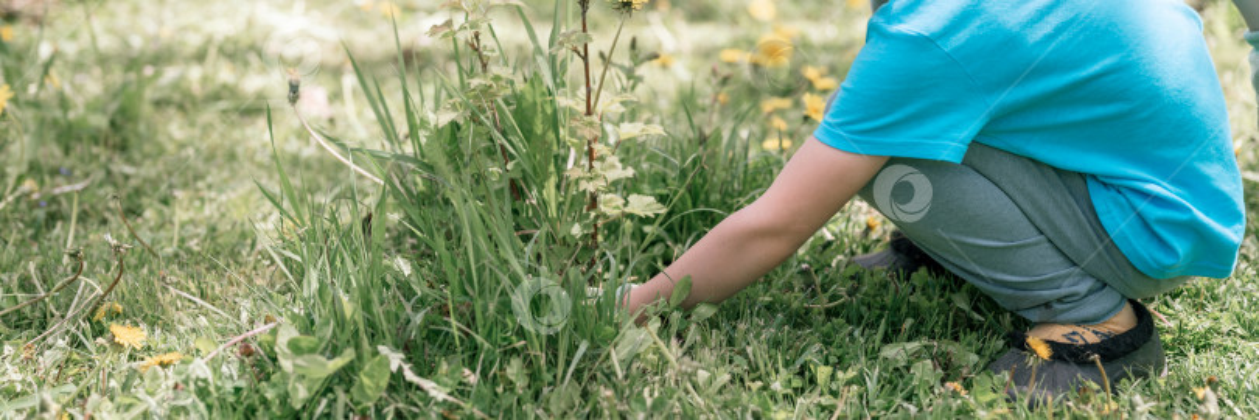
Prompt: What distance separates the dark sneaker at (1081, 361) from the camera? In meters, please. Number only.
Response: 1.32

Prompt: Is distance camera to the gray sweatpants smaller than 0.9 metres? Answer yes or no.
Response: no

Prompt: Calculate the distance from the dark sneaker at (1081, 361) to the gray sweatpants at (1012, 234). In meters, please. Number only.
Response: 0.13

